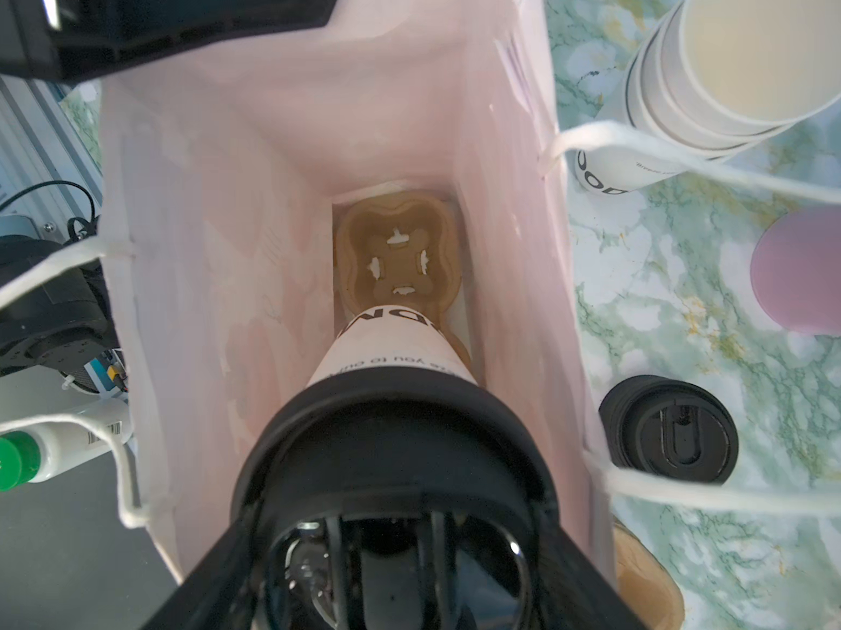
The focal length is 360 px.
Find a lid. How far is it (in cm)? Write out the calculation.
Location: (9, 455)
Opposite edges: (1, 435), (17, 484)
Size in the image = sqrt((17 - 1)**2 + (484 - 435)**2) = 52 px
True size ~ 3.9 cm
Depth = focal length * true size / size in the image = 360 * 3.9 / 52 = 27.0 cm
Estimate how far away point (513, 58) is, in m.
0.103
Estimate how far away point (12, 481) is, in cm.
28.1
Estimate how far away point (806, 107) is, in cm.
17.9
